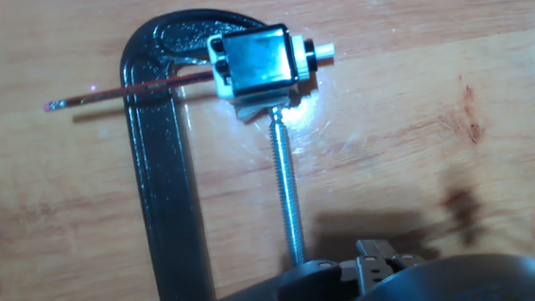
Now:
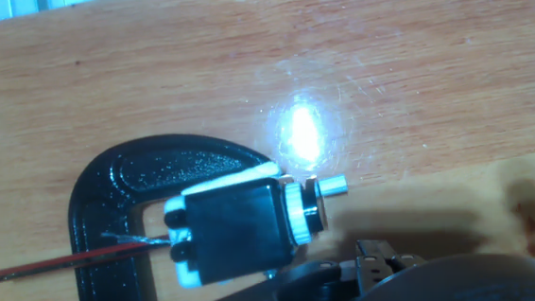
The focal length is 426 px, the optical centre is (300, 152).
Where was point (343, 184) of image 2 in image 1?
[332, 49]
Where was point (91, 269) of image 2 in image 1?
[138, 110]
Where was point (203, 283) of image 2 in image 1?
[235, 94]
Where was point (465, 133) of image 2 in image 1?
[424, 22]
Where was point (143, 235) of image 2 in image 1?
[177, 89]
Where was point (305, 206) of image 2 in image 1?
[307, 51]
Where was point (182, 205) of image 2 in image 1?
[221, 37]
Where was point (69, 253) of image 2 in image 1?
[118, 102]
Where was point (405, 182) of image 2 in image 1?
[378, 57]
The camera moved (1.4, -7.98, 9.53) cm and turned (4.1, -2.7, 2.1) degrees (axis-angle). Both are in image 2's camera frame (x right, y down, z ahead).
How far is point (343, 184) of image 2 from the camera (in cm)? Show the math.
Same point in image 1: (332, 49)
Lens distortion: small
Corrected for the turn = (332, 49) rotated by (-4.1, 2.7, -2.1) degrees = (348, 79)
Parallax in y = 79 - 184 = -105 px
Pixels from centre = 79 - 152 = -73 px
Depth = (focal length × move down - pixels from centre × move ahead) / parallax = (426 × (-7.98) - (-73) × 9.53) / (-105) = (-3399.48 - (-695.69)) / (-105) = -2703.79 / (-105) = 25.8 cm
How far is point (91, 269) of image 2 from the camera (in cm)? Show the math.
Same point in image 1: (138, 110)
Lens distortion: small
Corrected for the turn = (138, 110) rotated by (-4.1, 2.7, -2.1) degrees = (160, 147)
Parallax in y = 147 - 269 = -122 px
Pixels from centre = 147 - 152 = -5 px
Depth = (focal length × move down - pixels from centre × move ahead) / parallax = (426 × (-7.98) - (-5) × 9.53) / (-122) = (-3399.48 - (-47.65)) / (-122) = -3351.83 / (-122) = 27.5 cm
